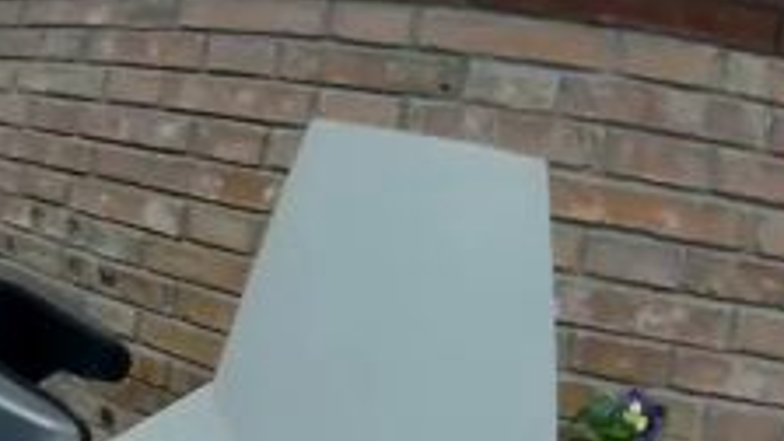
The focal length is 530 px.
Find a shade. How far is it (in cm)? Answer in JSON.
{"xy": [386, 362], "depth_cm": 24.7}
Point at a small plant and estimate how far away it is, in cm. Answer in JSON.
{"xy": [621, 432], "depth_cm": 46.6}
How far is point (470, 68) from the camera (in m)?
0.608
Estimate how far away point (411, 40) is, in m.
0.621
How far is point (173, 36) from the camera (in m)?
0.690
